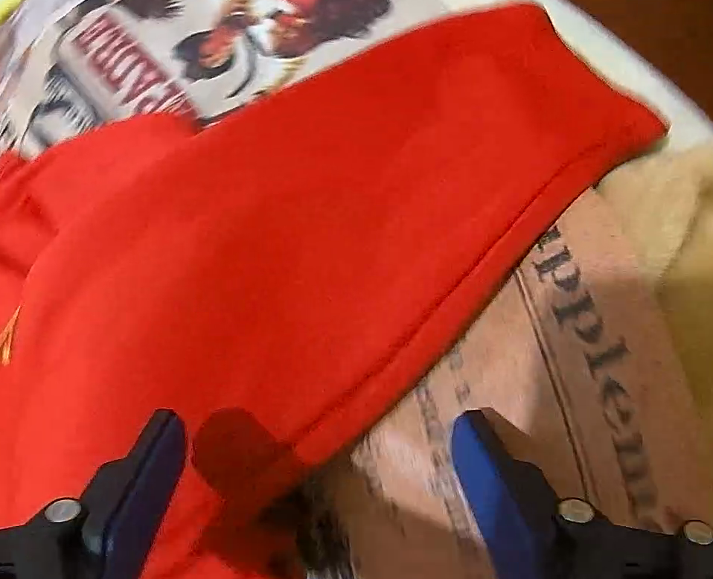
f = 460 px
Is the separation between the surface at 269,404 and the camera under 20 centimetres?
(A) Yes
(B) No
A

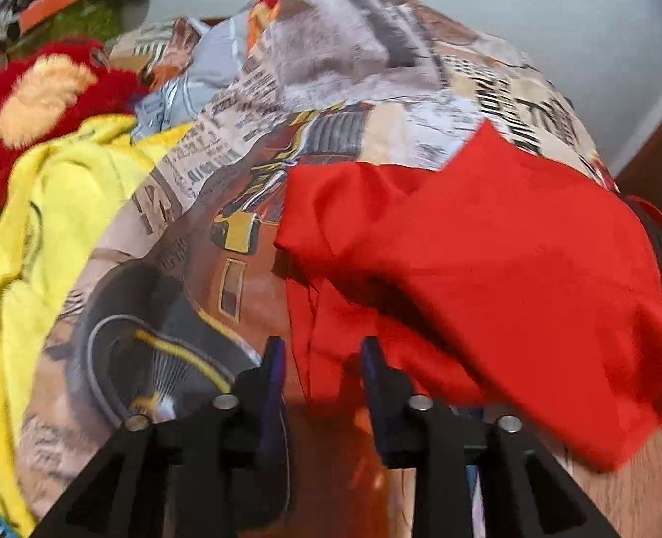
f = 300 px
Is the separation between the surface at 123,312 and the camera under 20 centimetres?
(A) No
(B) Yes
B

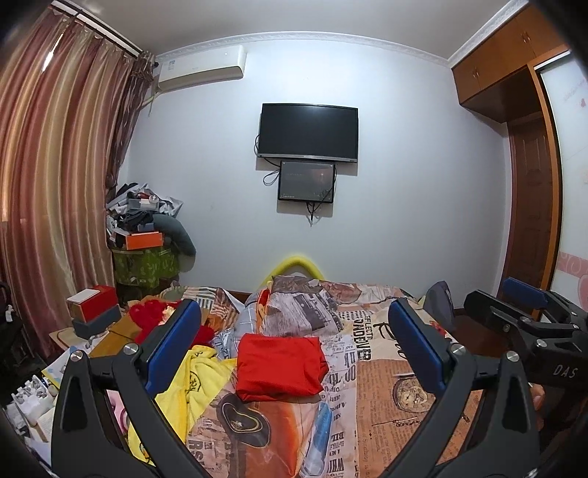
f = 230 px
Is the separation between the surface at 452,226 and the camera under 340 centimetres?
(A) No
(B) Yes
B

